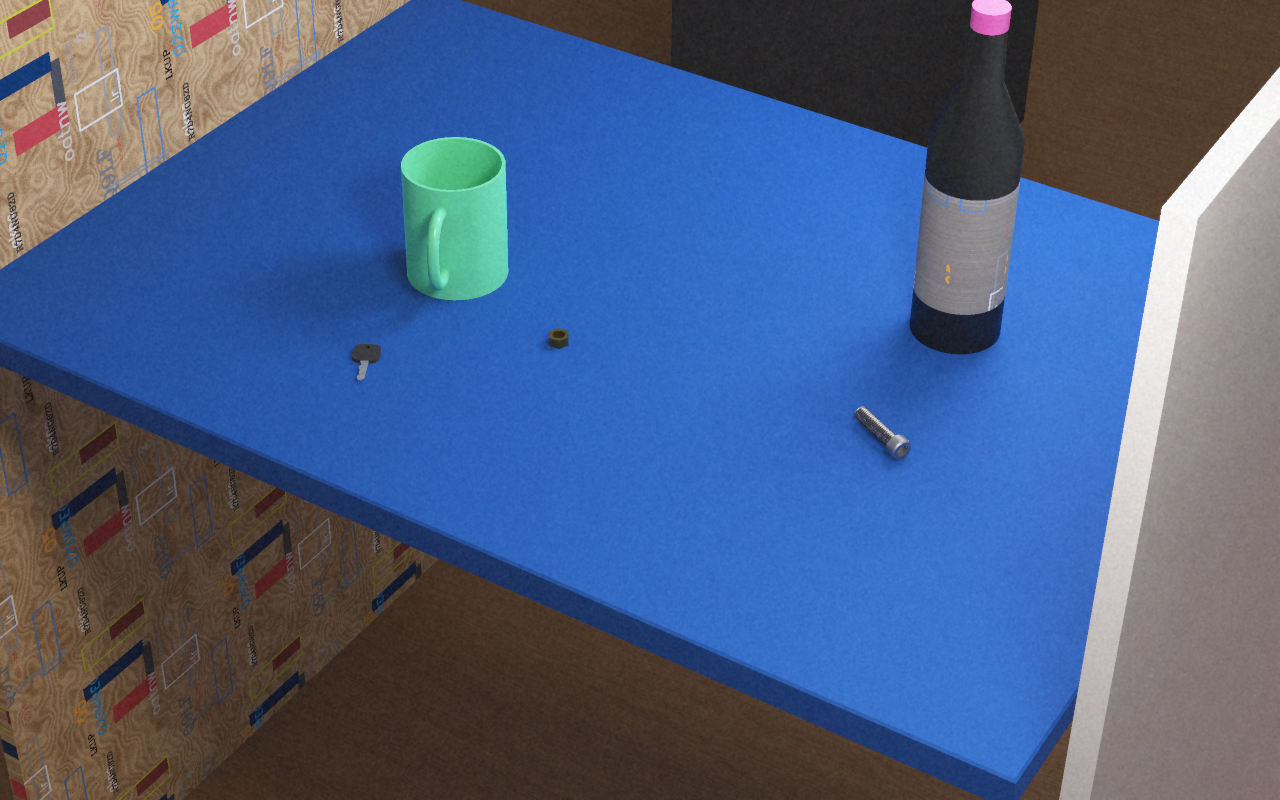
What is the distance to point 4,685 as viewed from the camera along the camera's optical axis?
2.219 m

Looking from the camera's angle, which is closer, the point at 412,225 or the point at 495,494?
the point at 495,494

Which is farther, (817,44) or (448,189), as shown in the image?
(817,44)

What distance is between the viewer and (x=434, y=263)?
6.318ft

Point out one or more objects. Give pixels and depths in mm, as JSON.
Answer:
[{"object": "bolt", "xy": [884, 434], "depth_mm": 1829}, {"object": "mug", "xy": [455, 222], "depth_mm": 1943}]

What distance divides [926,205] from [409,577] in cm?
114.3

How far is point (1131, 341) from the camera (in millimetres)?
1955

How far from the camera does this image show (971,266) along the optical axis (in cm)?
188.4

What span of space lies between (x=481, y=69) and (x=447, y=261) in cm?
40.0

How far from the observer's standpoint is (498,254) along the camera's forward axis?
1987 mm

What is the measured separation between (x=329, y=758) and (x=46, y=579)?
503 millimetres

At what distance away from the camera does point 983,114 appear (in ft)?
5.958

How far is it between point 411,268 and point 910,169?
48.8cm

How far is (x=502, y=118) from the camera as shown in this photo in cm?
223.3

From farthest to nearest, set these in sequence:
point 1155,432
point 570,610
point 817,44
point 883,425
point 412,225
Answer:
1. point 817,44
2. point 412,225
3. point 883,425
4. point 570,610
5. point 1155,432

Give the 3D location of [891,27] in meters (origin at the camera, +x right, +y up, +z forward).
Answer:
(0.337, 0.499, 3.137)

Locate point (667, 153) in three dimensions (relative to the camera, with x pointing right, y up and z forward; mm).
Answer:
(26, 230, 2186)

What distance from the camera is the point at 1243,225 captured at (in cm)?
134.0
